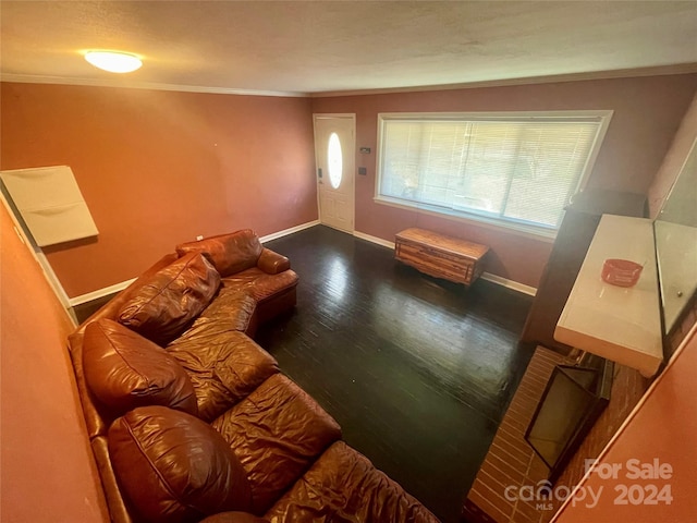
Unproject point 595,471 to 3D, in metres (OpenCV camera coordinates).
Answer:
(0.69, 0.58, 0.76)

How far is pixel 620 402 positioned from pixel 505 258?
2.76 meters

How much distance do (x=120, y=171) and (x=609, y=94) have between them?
16.6 feet

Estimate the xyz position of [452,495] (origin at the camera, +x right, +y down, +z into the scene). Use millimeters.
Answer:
(618, 1388, 1623)

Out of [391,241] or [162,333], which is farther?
[391,241]

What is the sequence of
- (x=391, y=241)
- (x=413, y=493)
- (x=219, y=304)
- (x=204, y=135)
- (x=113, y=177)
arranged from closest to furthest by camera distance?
(x=413, y=493) < (x=219, y=304) < (x=113, y=177) < (x=204, y=135) < (x=391, y=241)

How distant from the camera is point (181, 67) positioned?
2.22m

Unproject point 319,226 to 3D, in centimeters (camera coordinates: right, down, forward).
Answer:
(-59, -72, 556)

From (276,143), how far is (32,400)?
14.5ft

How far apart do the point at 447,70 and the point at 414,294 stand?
7.66 feet

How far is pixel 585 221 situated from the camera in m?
2.11

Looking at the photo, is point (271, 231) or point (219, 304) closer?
point (219, 304)

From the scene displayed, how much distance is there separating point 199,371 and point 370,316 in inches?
68.8

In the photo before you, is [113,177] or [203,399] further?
[113,177]

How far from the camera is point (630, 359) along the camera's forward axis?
84cm

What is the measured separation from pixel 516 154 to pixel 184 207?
4.32m

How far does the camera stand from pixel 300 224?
5.38 m

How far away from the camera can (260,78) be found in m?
2.92

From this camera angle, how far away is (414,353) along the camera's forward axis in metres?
2.57

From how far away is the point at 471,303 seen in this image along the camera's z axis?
3.27m

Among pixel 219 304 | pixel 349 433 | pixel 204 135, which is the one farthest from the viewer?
pixel 204 135

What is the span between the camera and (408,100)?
12.3 ft

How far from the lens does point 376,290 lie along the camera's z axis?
11.6 feet
